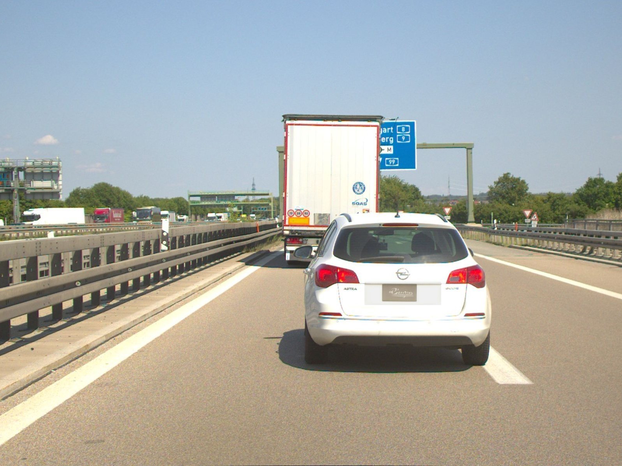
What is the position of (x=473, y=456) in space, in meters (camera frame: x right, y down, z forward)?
(1.00, 1.37, 8.20)

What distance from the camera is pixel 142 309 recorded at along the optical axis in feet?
62.3

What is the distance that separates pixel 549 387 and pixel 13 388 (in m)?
4.53

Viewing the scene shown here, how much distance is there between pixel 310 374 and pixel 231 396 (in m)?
1.54

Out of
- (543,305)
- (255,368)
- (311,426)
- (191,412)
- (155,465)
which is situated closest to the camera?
(155,465)

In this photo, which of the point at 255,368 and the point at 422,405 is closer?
the point at 422,405

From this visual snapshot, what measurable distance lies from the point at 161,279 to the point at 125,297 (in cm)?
402

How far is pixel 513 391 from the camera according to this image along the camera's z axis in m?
11.3

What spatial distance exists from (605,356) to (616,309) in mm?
6798

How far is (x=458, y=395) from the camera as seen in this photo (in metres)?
10.9

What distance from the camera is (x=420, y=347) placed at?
37.1 feet

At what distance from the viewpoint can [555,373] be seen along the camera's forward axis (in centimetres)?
1257

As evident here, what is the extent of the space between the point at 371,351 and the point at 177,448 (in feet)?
10.3

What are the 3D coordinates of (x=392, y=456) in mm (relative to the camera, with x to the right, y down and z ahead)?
(504, 1378, 8271)

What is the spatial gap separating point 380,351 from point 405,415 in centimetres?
150

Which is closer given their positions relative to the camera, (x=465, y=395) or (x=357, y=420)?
(x=357, y=420)

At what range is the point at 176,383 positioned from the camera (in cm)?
1154

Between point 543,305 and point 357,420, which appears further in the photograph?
point 543,305

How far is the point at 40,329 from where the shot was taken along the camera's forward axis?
15.5m

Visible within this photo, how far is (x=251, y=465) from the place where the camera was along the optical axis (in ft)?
25.8

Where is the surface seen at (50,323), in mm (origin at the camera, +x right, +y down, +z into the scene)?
(-3118, 1085, 15995)

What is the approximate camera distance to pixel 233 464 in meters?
8.03

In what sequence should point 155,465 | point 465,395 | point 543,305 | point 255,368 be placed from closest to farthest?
point 155,465 → point 465,395 → point 255,368 → point 543,305
